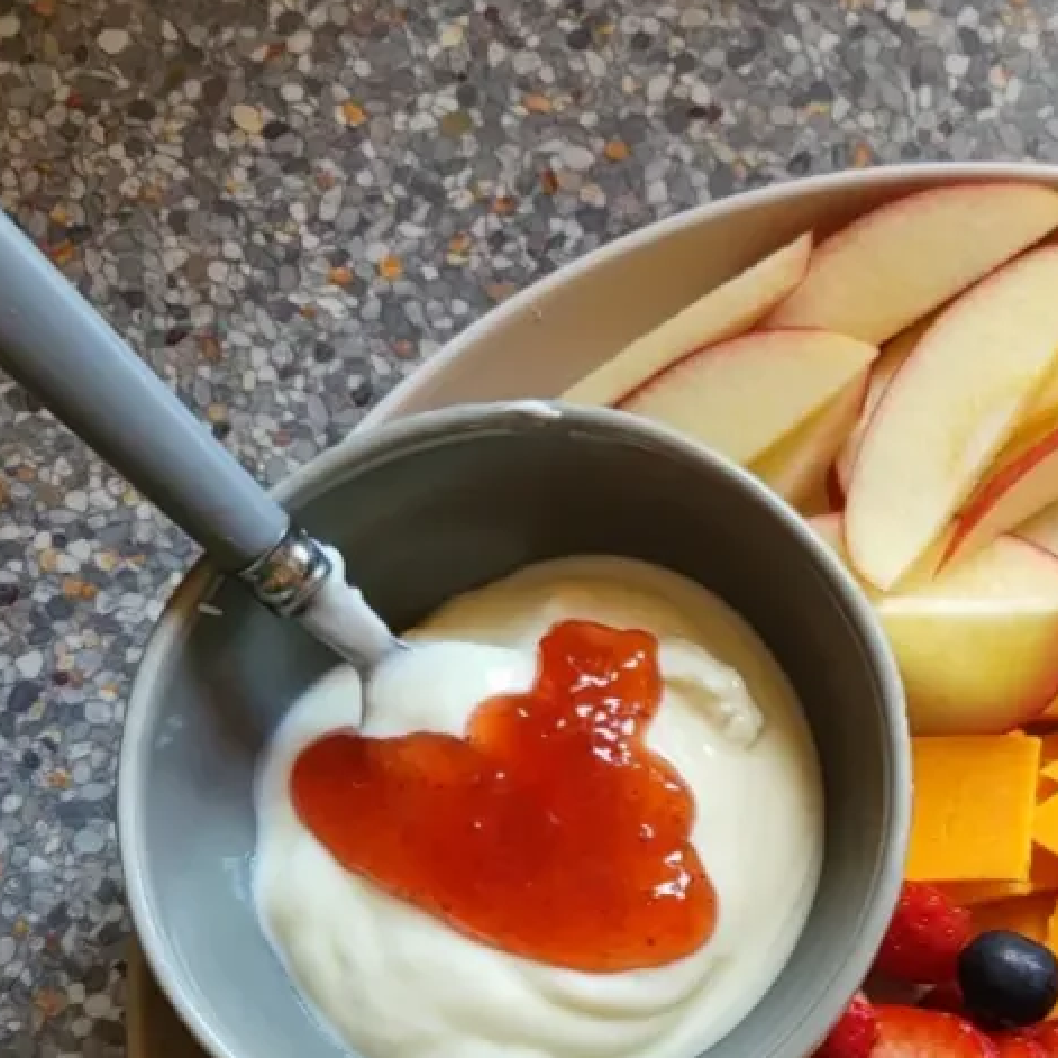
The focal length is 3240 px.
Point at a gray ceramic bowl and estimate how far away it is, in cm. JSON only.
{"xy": [407, 571], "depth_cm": 48.5}
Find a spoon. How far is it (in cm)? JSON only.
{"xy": [86, 374], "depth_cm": 42.8}
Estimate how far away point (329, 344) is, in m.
0.531
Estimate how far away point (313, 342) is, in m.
0.531
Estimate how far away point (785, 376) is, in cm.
49.9
